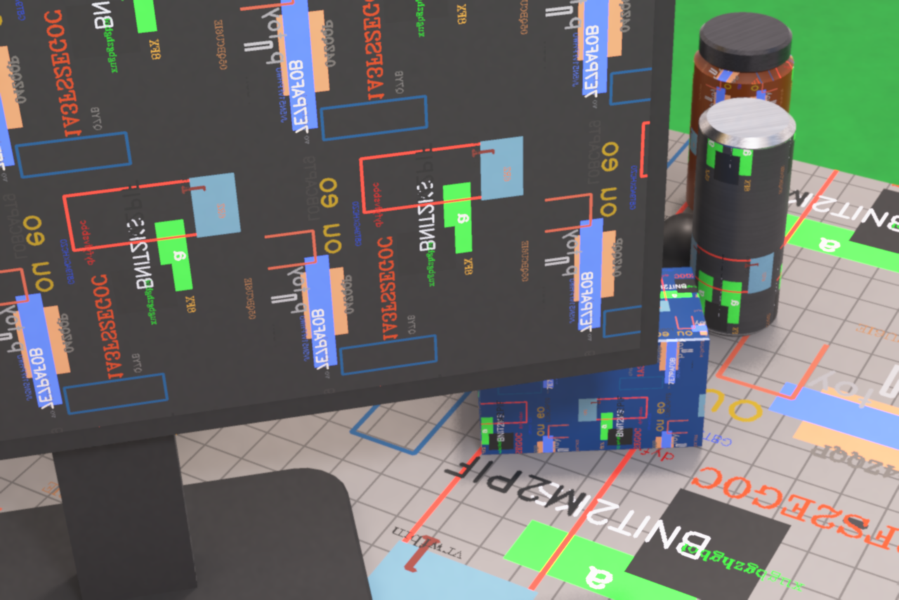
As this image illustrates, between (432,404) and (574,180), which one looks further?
(432,404)

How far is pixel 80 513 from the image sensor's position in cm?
81.3

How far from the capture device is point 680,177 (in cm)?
117.0

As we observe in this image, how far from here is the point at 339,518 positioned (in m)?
0.89

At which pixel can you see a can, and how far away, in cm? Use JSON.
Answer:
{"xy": [741, 213], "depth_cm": 97.0}

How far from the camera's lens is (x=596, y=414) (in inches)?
36.56

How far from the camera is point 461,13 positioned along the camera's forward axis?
2.277 ft

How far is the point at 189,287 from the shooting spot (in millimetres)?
742

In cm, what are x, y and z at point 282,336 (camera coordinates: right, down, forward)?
(-7.3, 1.6, 76.6)

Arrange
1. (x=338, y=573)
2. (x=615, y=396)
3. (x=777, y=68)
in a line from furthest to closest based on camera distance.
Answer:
(x=777, y=68) > (x=615, y=396) > (x=338, y=573)

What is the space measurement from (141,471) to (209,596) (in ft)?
0.27

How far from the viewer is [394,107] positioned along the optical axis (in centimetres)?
71.2

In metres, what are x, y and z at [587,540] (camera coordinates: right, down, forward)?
(0.070, 0.122, 0.887)

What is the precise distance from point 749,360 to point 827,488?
0.11m

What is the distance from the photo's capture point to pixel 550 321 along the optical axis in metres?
0.79

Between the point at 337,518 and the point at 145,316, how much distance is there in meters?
0.19

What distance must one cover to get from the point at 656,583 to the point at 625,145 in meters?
0.24

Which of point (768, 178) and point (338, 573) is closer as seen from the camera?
point (338, 573)
